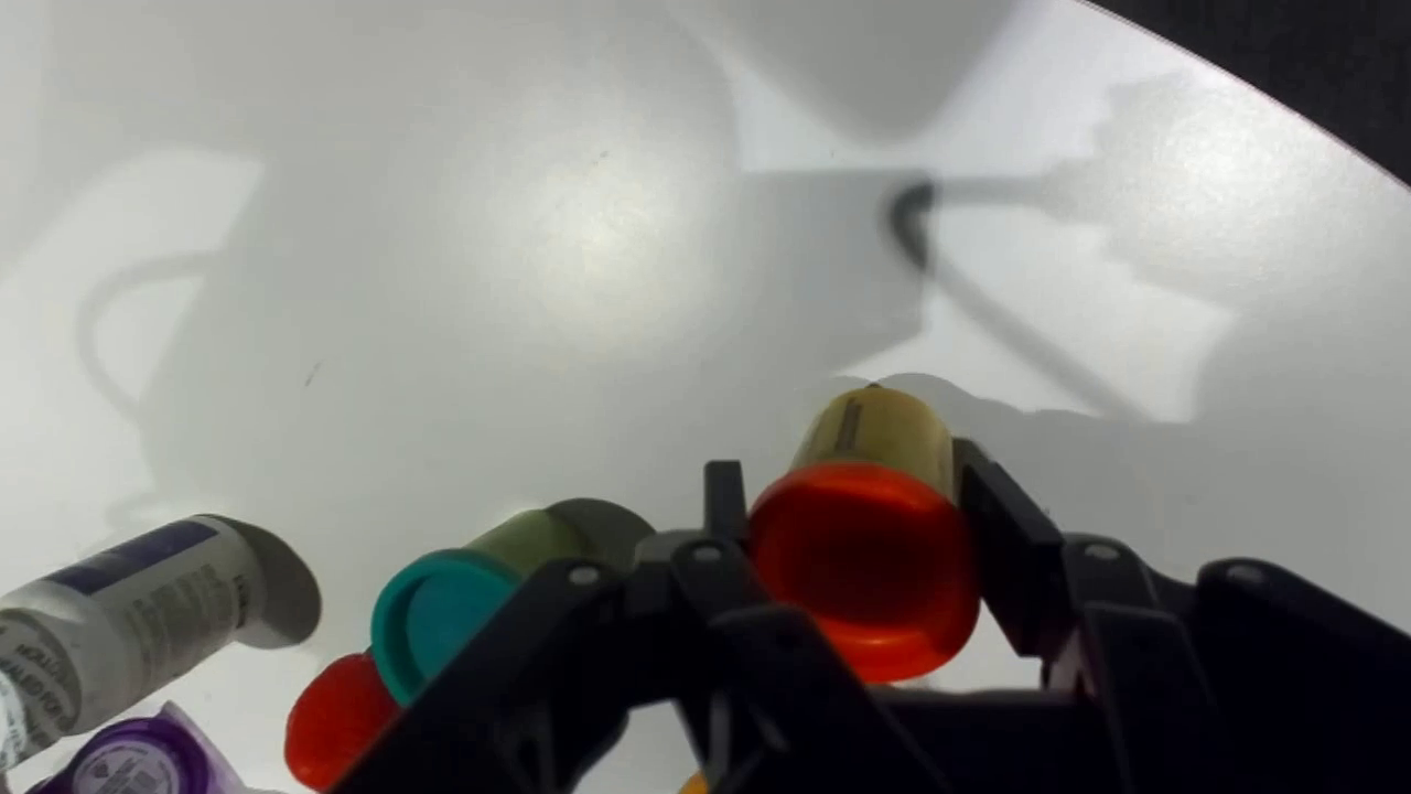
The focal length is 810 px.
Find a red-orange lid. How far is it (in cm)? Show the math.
Pixel: (860, 538)
Edges: (784, 476), (963, 644)
Apparent span = √((963 − 784)² + (644 − 476)²) = 245 px
True span ≈ 4.6 cm
Distance = focal length × true span ÷ apparent span = 810 × 4.6 ÷ 245 = 15.2 cm
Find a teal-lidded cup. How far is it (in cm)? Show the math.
Pixel: (443, 597)
Edges: (373, 655), (617, 505)
Apparent span = √((617 − 373)² + (655 − 505)²) = 286 px
True span ≈ 8.0 cm
Distance = focal length × true span ÷ apparent span = 810 × 8.0 ÷ 286 = 22.7 cm
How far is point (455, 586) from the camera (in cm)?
21.0
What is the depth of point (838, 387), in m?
0.229
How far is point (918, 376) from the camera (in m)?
0.223
